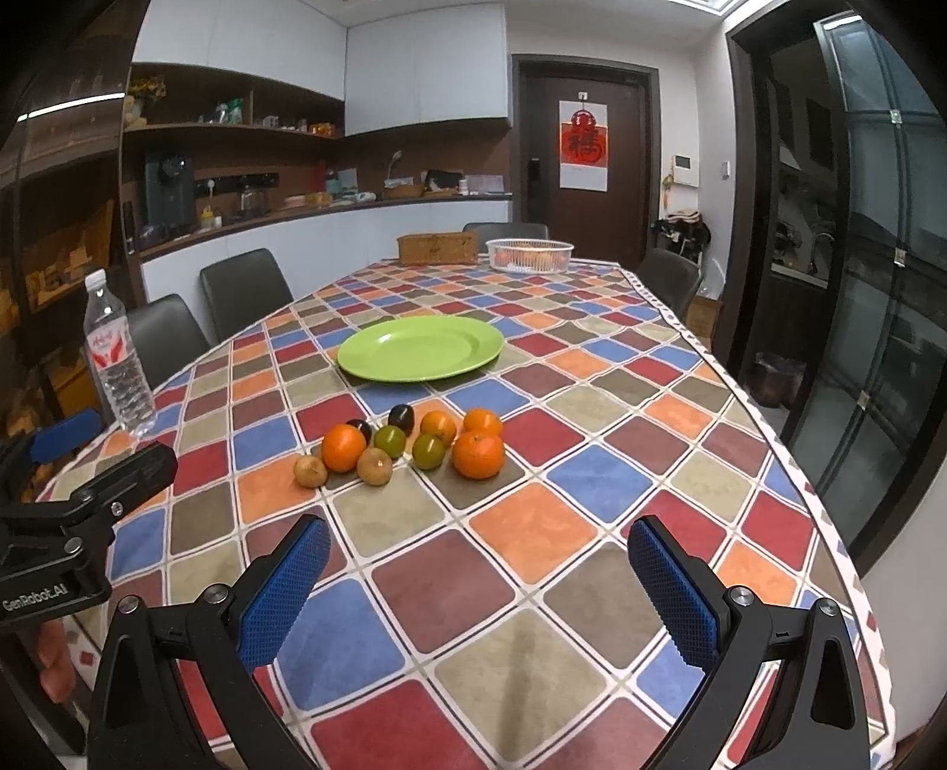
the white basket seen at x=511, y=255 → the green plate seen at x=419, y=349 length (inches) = 23
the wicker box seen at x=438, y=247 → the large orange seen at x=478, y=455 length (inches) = 39
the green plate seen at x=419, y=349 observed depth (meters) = 0.50
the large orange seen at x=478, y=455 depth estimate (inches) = 11
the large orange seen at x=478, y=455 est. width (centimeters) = 4
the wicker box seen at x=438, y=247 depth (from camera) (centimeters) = 109
